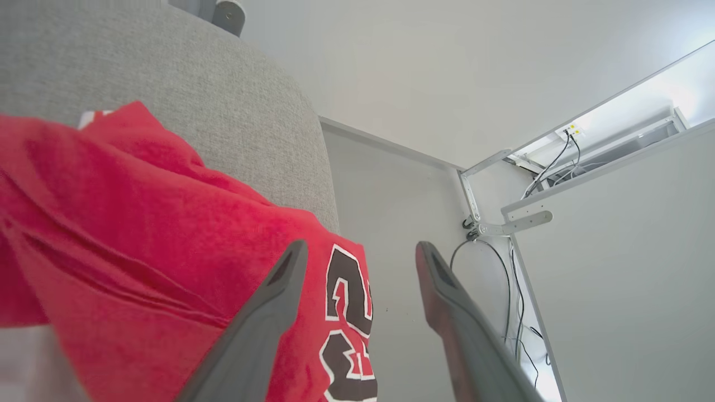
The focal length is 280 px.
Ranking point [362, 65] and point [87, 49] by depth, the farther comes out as point [362, 65].
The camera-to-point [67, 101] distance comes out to 15.3 cm.
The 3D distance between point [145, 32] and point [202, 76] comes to 5.1 cm.
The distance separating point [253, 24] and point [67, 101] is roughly 39.0 cm.
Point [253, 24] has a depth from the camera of 45.9 cm.
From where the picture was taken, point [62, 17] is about 17.1 cm away.
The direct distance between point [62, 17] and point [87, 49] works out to 3.1 cm.
